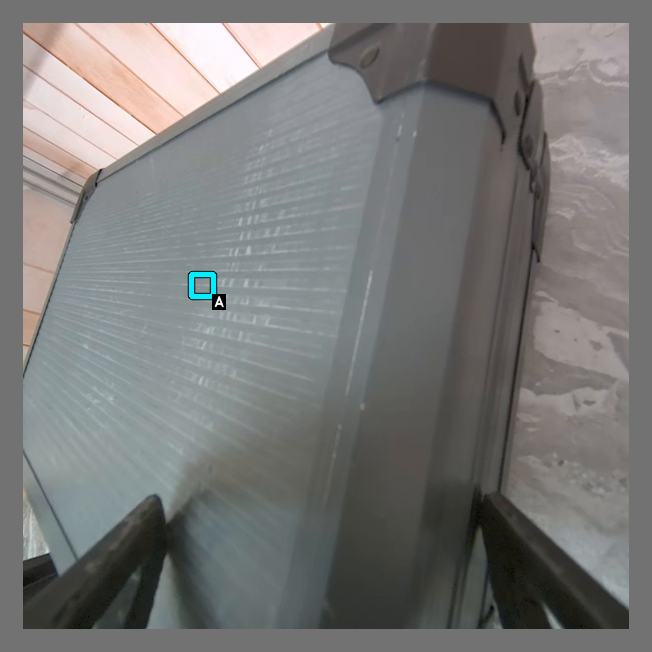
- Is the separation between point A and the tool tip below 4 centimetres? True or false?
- False
